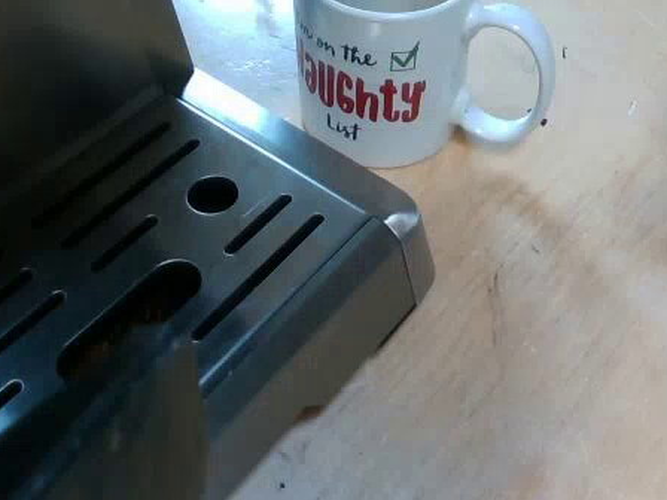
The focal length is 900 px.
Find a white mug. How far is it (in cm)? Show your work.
Position in the image: (384, 36)
Opposite edges: (297, 43), (542, 26)
Size in pixels = sqrt((542 - 297)^2 + (43 - 26)^2) = 246 px
Physical size ≈ 10.8 cm
Distance from the camera = focal length * physical size / size in pixels = 900 * 10.8 / 246 = 39.5 cm
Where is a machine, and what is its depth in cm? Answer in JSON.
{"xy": [49, 95], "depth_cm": 32.8}
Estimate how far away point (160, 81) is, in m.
0.375
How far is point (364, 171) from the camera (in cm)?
36.2
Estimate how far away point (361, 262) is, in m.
0.330
